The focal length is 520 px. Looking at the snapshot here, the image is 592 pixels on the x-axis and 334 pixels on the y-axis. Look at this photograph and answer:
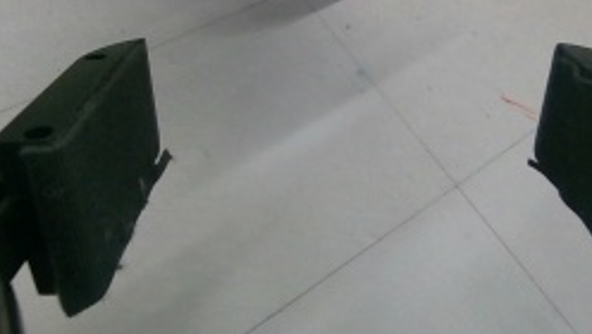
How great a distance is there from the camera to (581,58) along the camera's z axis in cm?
8.9

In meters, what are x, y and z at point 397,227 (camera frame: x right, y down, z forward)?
(0.030, 0.018, 0.156)

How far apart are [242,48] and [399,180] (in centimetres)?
6.9

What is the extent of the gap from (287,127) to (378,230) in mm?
43

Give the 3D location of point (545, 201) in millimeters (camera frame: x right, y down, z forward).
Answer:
(80, 11, 165)

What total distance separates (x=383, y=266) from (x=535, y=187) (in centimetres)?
6.0

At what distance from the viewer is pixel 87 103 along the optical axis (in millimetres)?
80

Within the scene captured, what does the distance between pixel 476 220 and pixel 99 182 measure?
11.7cm

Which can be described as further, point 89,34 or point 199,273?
point 89,34

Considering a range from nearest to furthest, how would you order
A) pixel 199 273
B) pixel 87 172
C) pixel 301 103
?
pixel 87 172
pixel 199 273
pixel 301 103

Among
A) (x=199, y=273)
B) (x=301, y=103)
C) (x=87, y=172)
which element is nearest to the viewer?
(x=87, y=172)

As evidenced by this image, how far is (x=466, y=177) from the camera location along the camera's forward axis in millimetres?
165

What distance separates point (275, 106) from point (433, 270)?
0.229 ft

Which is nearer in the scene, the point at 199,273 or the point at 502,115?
the point at 199,273

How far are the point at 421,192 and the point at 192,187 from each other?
0.228 ft

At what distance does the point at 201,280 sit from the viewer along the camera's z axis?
143mm

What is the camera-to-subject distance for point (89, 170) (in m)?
0.08

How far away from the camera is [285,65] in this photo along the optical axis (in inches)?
6.86

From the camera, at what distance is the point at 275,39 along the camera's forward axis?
0.584 feet

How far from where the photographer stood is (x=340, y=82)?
0.17m

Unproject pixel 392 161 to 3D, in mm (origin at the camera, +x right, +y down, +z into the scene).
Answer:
(31, -2, 164)

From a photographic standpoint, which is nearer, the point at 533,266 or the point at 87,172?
the point at 87,172

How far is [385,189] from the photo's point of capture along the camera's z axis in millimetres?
160
